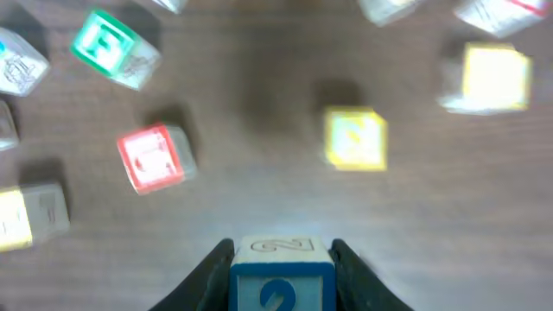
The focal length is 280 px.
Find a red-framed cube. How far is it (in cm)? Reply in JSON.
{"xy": [155, 159], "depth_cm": 15.9}
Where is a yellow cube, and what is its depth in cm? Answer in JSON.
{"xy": [356, 137], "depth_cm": 15.9}
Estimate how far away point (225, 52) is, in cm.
18.7
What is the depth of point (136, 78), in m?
0.180
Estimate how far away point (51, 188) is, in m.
0.183
